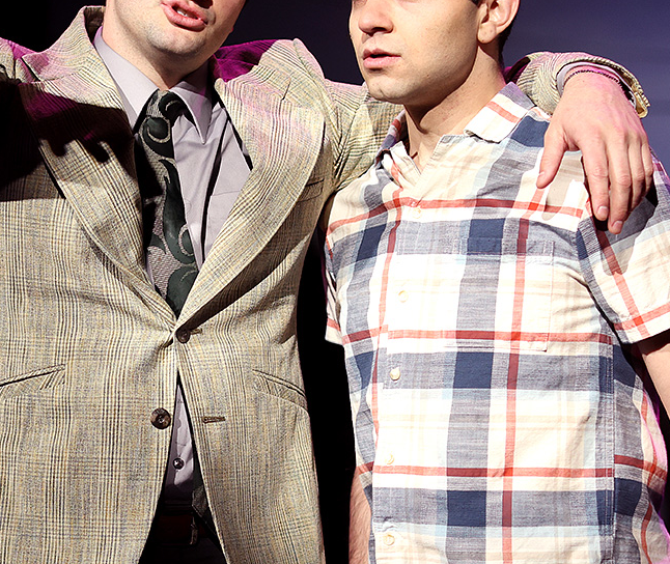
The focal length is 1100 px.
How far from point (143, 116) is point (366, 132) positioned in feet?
1.37

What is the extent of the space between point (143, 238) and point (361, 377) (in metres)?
0.40

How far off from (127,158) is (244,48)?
20.8 inches

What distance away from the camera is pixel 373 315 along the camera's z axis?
1.65 m

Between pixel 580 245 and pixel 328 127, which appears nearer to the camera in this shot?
pixel 580 245

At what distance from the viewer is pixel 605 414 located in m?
1.52

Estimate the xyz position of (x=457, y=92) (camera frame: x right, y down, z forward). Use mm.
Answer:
(192, -296, 1730)

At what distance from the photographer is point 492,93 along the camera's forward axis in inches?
69.1

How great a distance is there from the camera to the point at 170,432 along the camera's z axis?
1599 mm

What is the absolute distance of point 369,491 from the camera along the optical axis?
5.67ft

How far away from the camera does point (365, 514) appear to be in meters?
1.77

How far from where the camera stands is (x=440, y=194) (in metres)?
1.65

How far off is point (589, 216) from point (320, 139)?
0.51 metres

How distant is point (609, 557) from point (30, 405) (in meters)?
0.83

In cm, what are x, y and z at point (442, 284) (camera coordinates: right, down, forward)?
(15, 0, 158)

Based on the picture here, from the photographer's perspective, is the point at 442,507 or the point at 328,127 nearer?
the point at 442,507

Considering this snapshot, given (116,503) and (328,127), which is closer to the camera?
(116,503)

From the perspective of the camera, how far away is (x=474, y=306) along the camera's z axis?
1554 mm

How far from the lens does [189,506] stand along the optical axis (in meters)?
1.66

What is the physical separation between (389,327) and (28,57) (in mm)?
743

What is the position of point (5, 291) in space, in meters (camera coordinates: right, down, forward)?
(-0.49, 0.02, 1.61)
